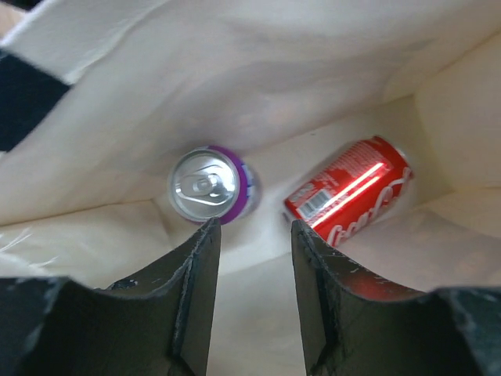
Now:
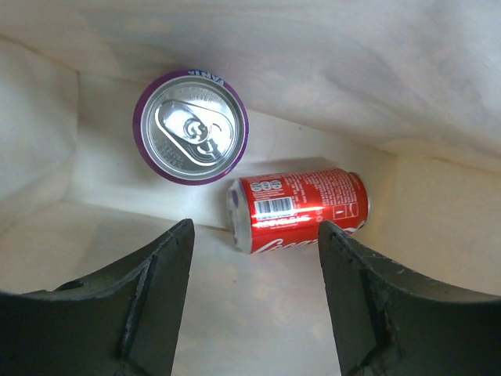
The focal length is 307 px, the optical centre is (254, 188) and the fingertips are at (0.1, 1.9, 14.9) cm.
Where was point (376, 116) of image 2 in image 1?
[340, 85]
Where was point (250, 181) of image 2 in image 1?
[289, 196]
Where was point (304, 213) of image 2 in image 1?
[343, 194]
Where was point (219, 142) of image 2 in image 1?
[223, 183]
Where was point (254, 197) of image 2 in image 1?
[295, 206]
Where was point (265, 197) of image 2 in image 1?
[303, 200]
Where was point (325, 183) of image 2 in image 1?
[347, 161]
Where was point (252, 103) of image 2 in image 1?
[258, 143]
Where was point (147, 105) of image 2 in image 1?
[171, 189]
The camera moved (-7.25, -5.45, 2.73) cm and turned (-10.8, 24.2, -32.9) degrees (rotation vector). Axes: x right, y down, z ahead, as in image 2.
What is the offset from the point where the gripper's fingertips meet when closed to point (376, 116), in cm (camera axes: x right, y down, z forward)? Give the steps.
In image 1: (340, 85)
Lens distortion: small
Corrected for the turn = (340, 85) rotated by (10.8, -24.2, 32.9) degrees = (275, 57)
Shift in x = 275 - 376 = -101 px
Pixels from centre = 275 - 254 = 21 px
Depth = (focal length · move right - pixels from centre · move ahead) / shift = (307 · (-7.25) - 21 · 2.73) / (-101) = (-2225.75 - 57.33) / (-101) = -2283.08 / (-101) = 22.6 cm
Right of the camera = (x - centre x) · depth / focal length = (376 - 254) · 22.6 / 307 = 9.0 cm
Down from the camera = (y - centre y) · depth / focal length = (116 - 188) · 22.6 / 307 = -5.3 cm
Offset = (right, down, depth) - fingertips = (9.0, -5.3, 22.6) - (0.1, 1.9, 14.9) = (8.9, -7.2, 7.7) cm
Between the fingers? no
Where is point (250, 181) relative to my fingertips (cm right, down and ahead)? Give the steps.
In image 1: (289, 196)
Lens distortion: small
Corrected for the turn = (289, 196) rotated by (10.8, -24.2, 32.9) degrees = (169, 120)
Shift in x = 169 - 250 = -81 px
Pixels from centre = 169 - 254 = -85 px
Depth = (focal length · move right - pixels from centre · move ahead) / shift = (307 · (-7.25) - (-85) · 2.73) / (-81) = (-2225.75 - (-232.05)) / (-81) = -1993.7 / (-81) = 24.6 cm
Right of the camera = (x - centre x) · depth / focal length = (250 - 254) · 24.6 / 307 = -0.3 cm
Down from the camera = (y - centre y) · depth / focal length = (181 - 188) · 24.6 / 307 = -0.6 cm
Offset = (right, down, depth) - fingertips = (-0.3, -0.6, 24.6) - (0.1, 1.9, 14.9) = (-0.4, -2.5, 9.7) cm
Between the fingers? no
